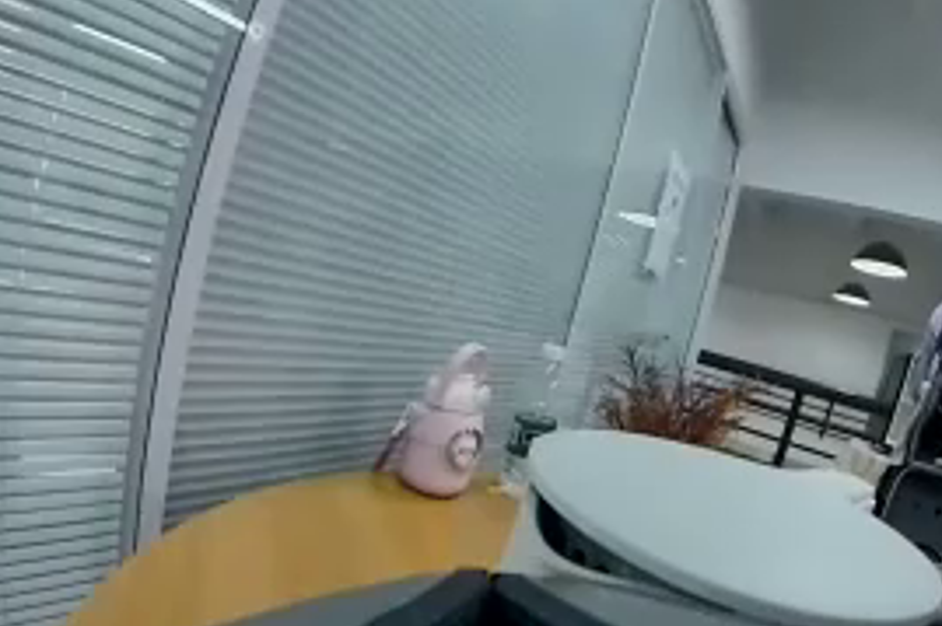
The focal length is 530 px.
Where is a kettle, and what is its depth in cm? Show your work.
Location: (435, 445)
Edges: (416, 486), (483, 351)
Apparent span = sqrt((483 - 416)^2 + (486 - 351)^2) = 151 px
True span: about 19.7 cm
Distance = focal length * true span / apparent span = 530 * 19.7 / 151 = 69.1 cm
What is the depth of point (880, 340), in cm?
407.6
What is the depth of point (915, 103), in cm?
256.1
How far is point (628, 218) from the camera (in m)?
1.591
